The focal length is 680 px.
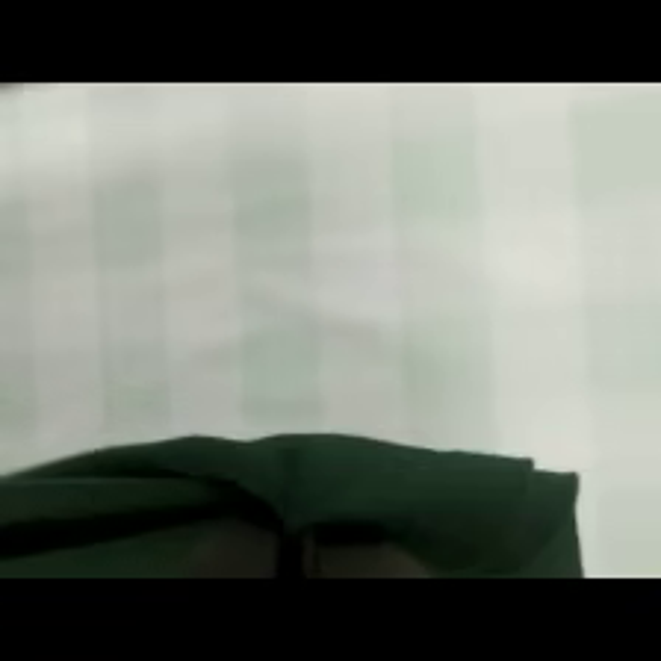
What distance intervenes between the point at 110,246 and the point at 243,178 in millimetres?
76

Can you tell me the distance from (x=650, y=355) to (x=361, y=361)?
0.122 meters

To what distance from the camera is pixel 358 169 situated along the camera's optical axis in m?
0.309

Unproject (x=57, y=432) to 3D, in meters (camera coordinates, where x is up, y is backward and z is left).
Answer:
(-0.033, -0.351, 0.119)

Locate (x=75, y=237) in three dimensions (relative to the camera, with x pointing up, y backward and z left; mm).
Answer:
(66, -344, 107)

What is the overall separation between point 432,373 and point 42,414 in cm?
19.9

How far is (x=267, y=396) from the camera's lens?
326mm

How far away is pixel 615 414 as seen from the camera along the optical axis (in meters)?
0.289

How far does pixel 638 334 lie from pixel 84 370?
0.259 m

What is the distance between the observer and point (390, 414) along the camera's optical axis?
1.025 feet

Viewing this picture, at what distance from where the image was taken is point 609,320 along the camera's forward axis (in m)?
0.289

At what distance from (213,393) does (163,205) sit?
0.096m

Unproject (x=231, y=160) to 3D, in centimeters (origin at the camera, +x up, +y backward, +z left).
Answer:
(9.8, -32.2, 2.6)

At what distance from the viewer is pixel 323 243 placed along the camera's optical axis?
313mm

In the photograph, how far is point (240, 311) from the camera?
32.5 cm

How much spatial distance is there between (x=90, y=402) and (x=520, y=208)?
0.226 metres

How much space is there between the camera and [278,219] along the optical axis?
318 mm

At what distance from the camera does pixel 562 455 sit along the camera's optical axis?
295 millimetres
